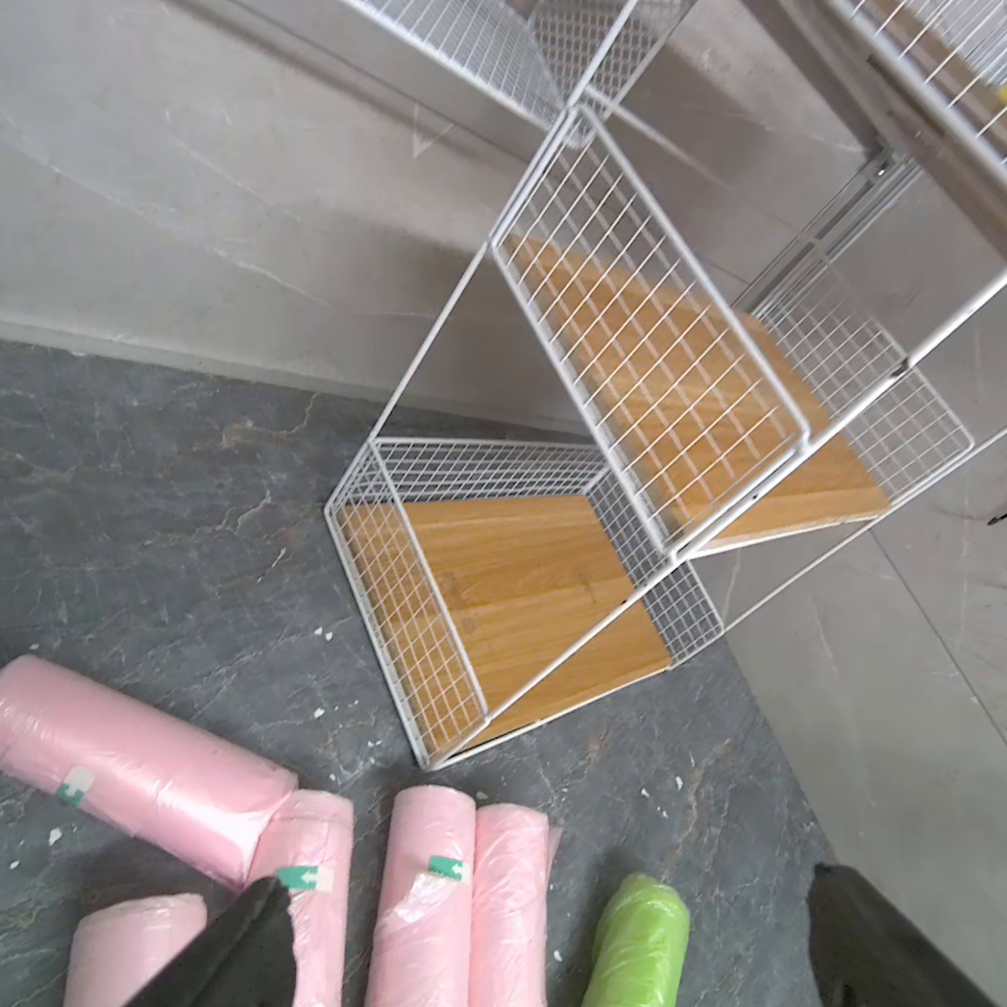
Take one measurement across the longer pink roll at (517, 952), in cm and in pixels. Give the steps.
Actual span ≈ 4.1 cm
Edge pixels: (472, 951), (544, 954)
Span in the image = √((544 − 472)² + (954 − 951)²) = 72 px
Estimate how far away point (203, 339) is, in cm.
49.5
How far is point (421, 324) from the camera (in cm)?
57.9
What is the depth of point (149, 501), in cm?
40.4
